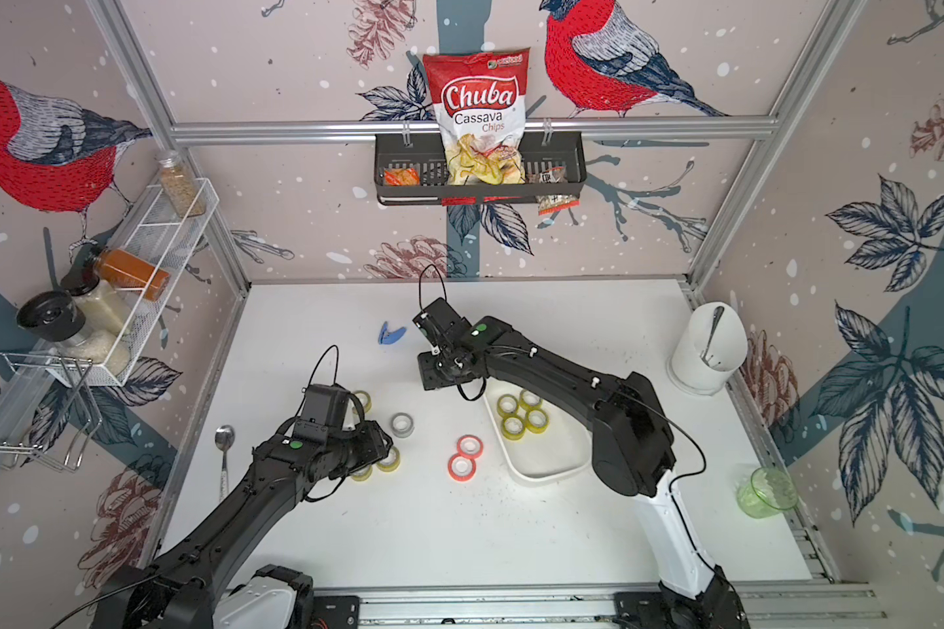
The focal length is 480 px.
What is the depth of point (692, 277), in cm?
124.9
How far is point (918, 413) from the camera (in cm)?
69.4
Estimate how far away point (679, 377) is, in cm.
99.3
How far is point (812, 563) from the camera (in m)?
0.82
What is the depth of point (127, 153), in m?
0.85
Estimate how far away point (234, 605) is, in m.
0.55
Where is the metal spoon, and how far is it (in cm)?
(225, 437), 93.7 cm
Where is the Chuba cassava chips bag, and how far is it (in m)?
(479, 97), 0.818 m
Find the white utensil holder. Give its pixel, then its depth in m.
(713, 339), 0.973 m
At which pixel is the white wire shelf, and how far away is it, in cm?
(141, 273), 73.3 cm
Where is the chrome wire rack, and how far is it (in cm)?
(19, 408), 59.0 cm
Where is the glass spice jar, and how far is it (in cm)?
(181, 190), 86.5 cm
